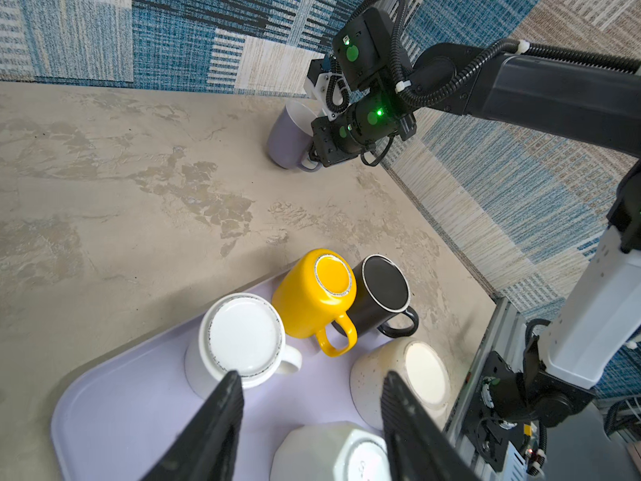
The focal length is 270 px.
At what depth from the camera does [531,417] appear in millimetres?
399

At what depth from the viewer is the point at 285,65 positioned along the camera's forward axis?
666mm

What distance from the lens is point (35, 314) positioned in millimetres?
250

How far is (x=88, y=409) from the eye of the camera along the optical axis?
23.4 cm

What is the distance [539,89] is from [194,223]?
0.422m

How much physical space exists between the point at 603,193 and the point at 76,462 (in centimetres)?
84.2

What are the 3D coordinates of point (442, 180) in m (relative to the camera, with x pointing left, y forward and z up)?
(-0.325, 0.724, 0.151)

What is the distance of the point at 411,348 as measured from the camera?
0.325 m

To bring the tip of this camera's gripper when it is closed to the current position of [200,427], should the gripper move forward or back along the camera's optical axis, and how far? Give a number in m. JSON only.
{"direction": "back", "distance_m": 0.026}

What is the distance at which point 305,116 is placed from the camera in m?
0.525

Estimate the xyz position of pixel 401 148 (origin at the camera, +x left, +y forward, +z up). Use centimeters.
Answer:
(-23.2, 77.7, 24.9)

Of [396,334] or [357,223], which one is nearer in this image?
[396,334]

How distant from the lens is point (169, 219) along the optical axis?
0.365 metres

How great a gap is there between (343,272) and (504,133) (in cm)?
53.6

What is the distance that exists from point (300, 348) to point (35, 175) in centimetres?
37.6

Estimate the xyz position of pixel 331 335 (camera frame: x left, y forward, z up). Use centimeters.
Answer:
(-1.5, 39.4, -12.8)

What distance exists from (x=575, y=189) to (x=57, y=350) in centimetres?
84.0

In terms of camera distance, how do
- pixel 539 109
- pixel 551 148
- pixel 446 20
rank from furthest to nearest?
pixel 446 20 > pixel 551 148 > pixel 539 109

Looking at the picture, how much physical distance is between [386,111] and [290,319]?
0.264 m

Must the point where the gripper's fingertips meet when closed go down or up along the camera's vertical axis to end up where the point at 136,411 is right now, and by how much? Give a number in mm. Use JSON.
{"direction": "down", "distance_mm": 99}

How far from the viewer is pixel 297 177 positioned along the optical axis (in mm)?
548

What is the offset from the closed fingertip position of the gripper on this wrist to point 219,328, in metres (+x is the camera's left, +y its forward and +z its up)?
(0.089, 0.148, -0.026)

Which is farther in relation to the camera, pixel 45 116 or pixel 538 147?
pixel 538 147

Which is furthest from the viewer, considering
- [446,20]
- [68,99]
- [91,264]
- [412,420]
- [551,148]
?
[446,20]

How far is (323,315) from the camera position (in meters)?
0.312

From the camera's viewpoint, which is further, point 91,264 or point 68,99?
point 68,99

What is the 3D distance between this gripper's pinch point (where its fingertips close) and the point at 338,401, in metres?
0.292
